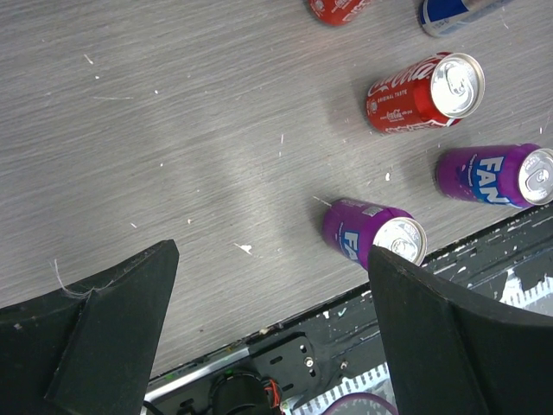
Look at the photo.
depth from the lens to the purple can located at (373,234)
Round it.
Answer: approx. 0.29 m
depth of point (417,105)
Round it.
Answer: approx. 0.30 m
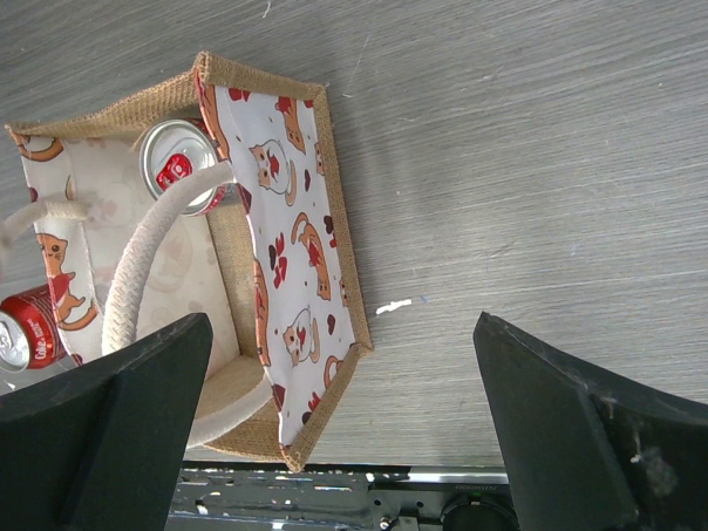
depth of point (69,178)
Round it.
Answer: approx. 0.27 m
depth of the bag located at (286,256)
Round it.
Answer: approx. 0.26 m
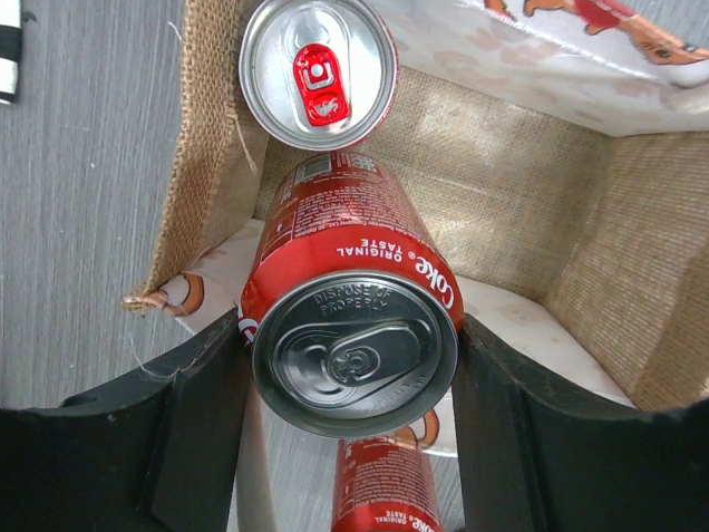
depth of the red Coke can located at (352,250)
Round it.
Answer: approx. 0.11 m
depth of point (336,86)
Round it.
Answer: approx. 0.14 m
